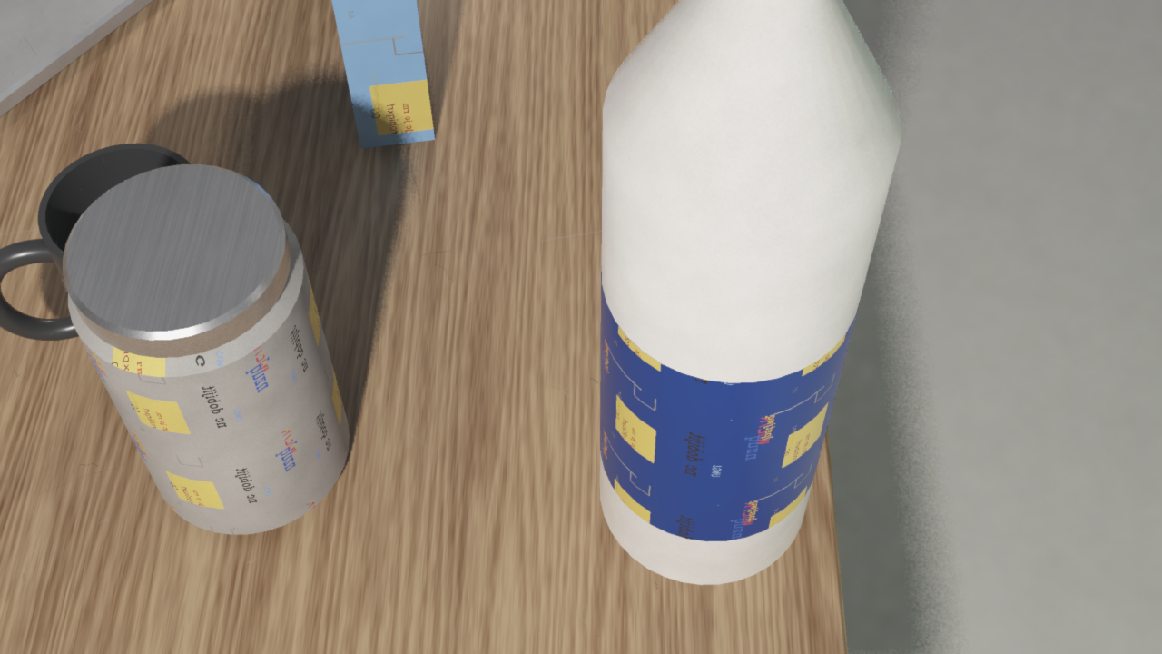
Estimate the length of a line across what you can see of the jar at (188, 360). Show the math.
Physical size ≈ 8.2 cm
Opposite edges: (113, 400), (314, 296)
Size in pixels = sqrt((314 - 113)^2 + (400 - 296)^2) = 226 px
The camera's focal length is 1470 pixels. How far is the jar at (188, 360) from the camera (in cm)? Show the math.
Depth = focal length * physical size / size in pixels = 1470 * 8.2 / 226 = 53.3 cm
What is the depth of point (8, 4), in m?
0.778
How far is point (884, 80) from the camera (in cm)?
42.6
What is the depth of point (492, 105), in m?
0.750
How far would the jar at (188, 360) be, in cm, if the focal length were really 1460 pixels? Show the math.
Depth = focal length * physical size / size in pixels = 1460 * 8.2 / 226 = 53.0 cm
